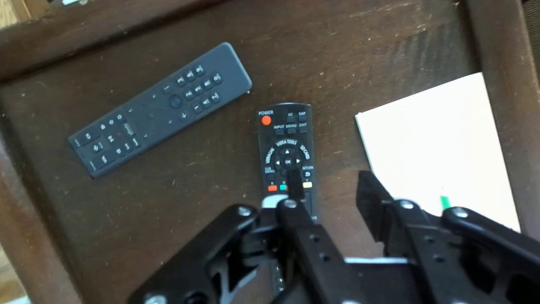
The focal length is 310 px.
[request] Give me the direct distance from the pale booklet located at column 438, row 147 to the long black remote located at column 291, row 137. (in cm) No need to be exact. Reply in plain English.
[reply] approx 15cm
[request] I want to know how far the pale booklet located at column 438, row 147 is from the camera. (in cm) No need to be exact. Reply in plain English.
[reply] Around 30cm.
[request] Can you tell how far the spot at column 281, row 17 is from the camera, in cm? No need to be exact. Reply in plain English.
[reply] Estimated at 28cm.
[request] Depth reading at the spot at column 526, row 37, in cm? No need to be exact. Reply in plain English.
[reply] Close to 28cm.
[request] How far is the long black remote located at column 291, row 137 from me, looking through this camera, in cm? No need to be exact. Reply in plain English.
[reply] Estimated at 27cm.
